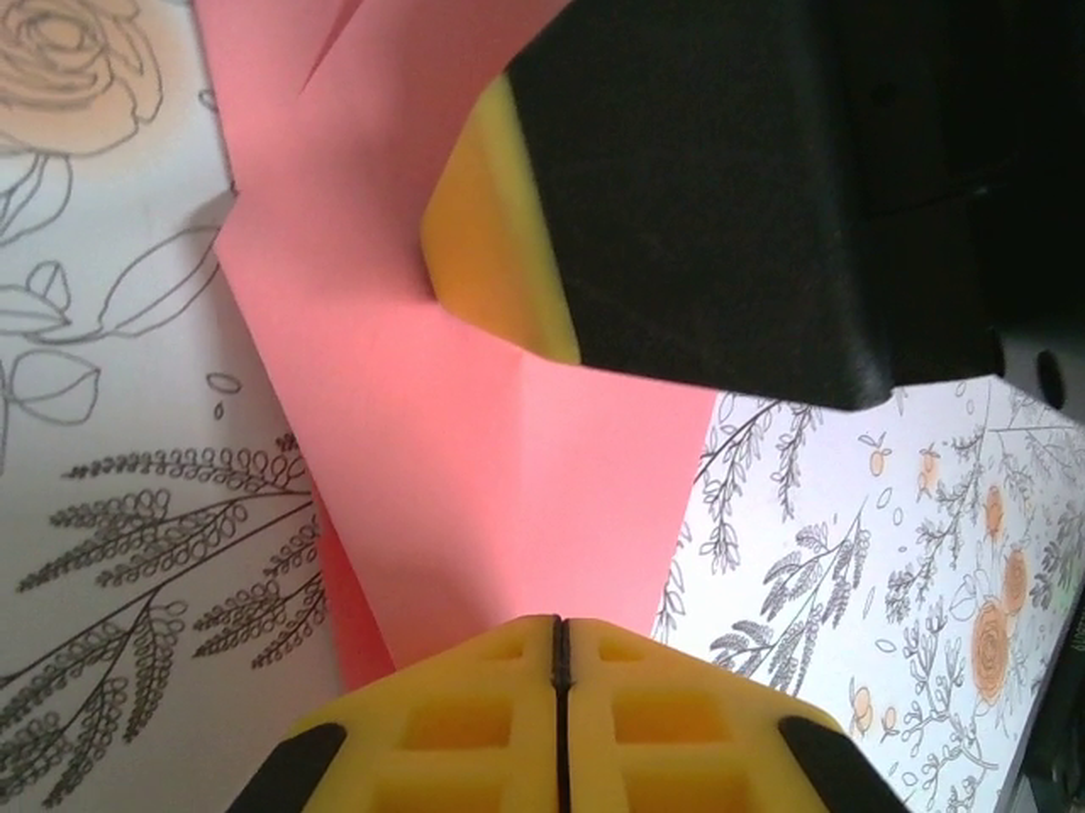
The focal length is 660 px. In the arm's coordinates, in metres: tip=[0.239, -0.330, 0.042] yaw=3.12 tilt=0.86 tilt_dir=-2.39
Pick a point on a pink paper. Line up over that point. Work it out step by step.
Pink paper: pixel (502, 483)
Where the gripper would land: (481, 625)
Error right in the picture ≈ 0.003 m
Error up in the picture ≈ 0.024 m
Picture right, in the arm's axes = (cos(yaw), sin(yaw)) = (cos(3.12), sin(3.12)) = (-1.000, 0.022)
Picture up, in the arm's axes = (-sin(yaw), cos(yaw)) = (-0.022, -1.000)
Move = error right * picture right + error up * picture up = 0.003 * (-1.000, 0.022) + 0.024 * (-0.022, -1.000) = (-0.004, -0.024) m
New position = tip + move = (0.239, -0.330) + (-0.004, -0.024) = (0.235, -0.354) m
Length of the move = sqrt((-0.004)^2 + (-0.024)^2) = 0.024 m
Lined up before moving (within 0.02 m)? 0.024 >= 0.02, so no
